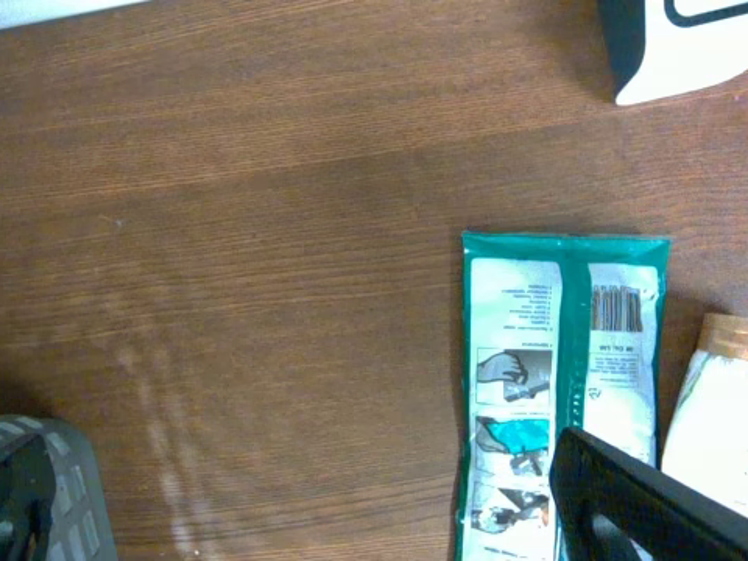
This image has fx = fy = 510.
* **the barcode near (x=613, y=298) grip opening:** 33 mm
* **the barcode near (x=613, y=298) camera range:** 345 mm
